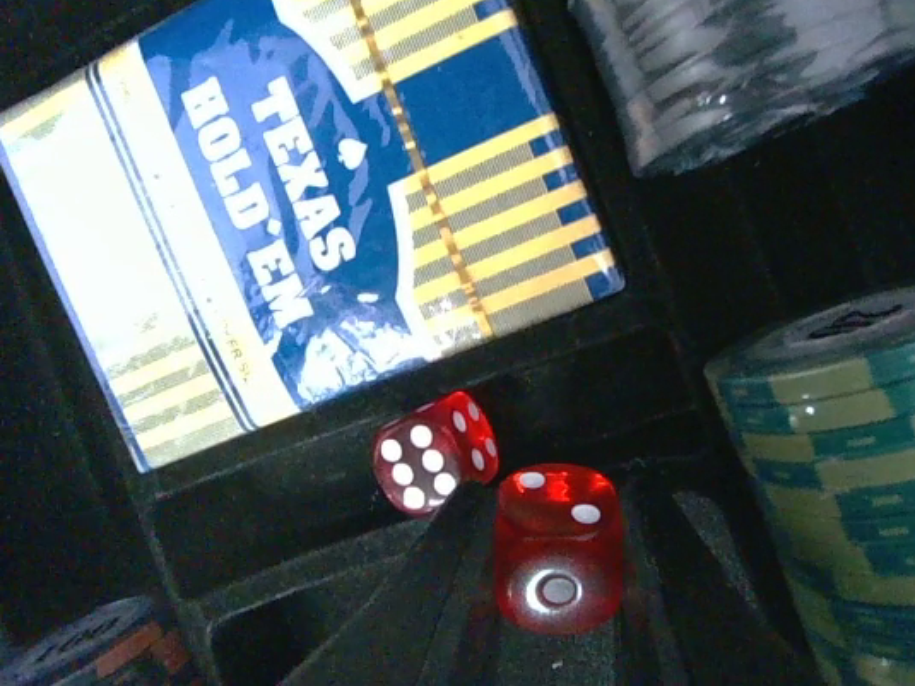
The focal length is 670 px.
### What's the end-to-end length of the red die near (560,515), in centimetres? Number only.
2.0

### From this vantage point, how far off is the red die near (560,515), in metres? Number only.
0.082

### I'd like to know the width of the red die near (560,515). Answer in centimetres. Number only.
1.3

